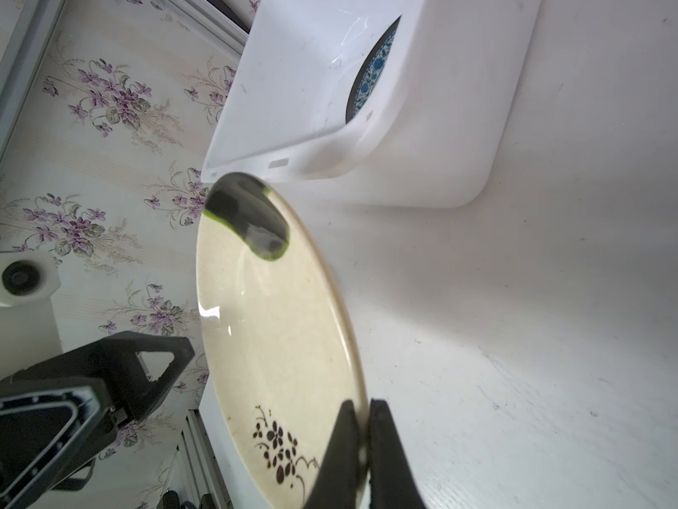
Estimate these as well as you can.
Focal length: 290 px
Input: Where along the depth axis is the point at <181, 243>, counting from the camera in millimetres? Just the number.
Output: 621
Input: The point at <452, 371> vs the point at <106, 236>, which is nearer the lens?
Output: point at <452, 371>
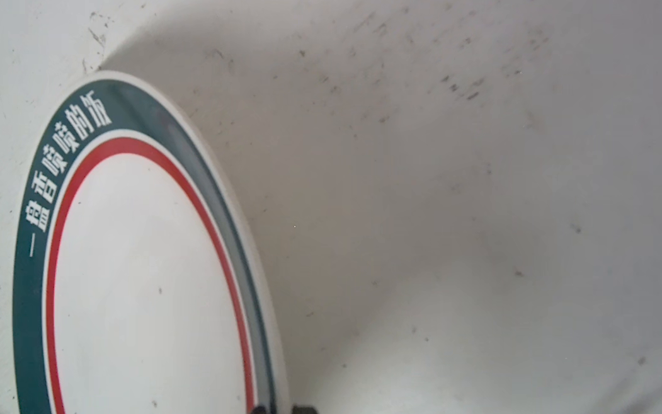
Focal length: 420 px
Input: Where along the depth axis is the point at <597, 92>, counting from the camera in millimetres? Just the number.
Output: 112
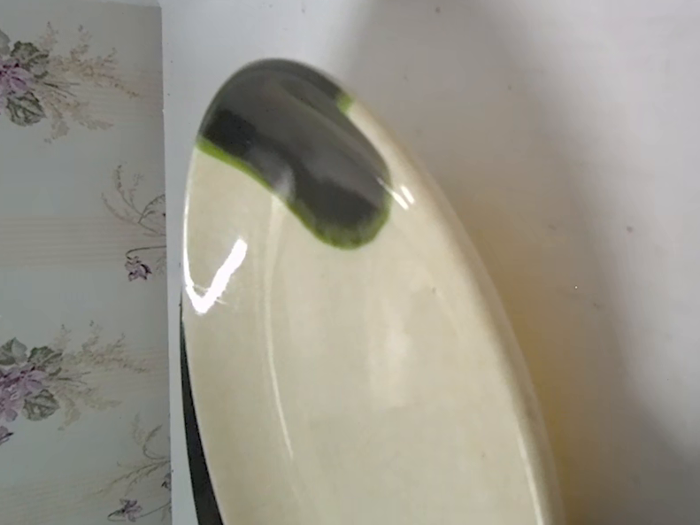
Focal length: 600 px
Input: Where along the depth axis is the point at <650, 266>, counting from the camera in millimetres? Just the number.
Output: 75
